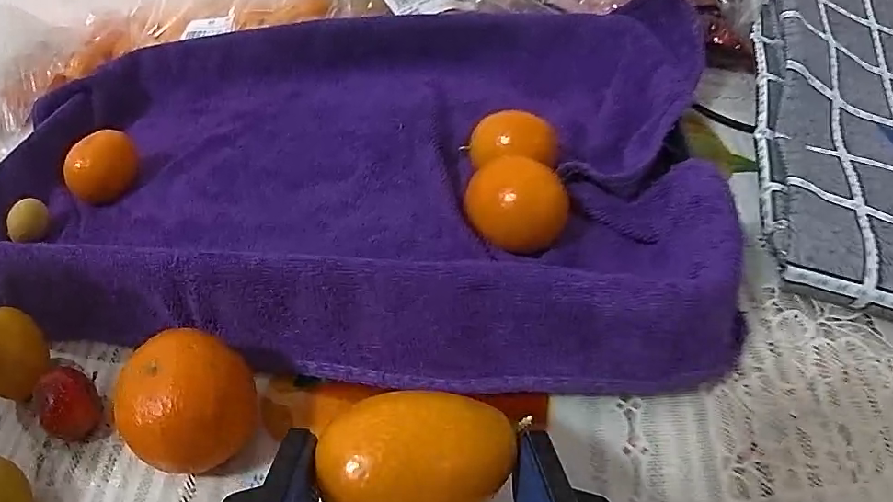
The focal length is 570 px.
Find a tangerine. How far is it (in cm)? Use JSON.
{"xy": [100, 165], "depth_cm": 23.9}
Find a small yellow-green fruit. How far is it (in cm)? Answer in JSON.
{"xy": [27, 221], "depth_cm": 22.6}
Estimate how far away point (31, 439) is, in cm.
16.1
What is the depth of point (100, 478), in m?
0.15
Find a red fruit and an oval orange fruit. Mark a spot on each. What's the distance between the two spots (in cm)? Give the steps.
Red fruit: pixel (68, 403), depth ≈ 15.3 cm
Oval orange fruit: pixel (416, 467), depth ≈ 10.0 cm
Difference across the image ≈ 11.0 cm
Depth difference = 15.3 - 10.0 = 5.3 cm
Straight-line distance = √(difference across the image² + depth difference²) = √(11.0² + 5.3²) = 12.2 cm
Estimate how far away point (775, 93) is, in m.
0.21
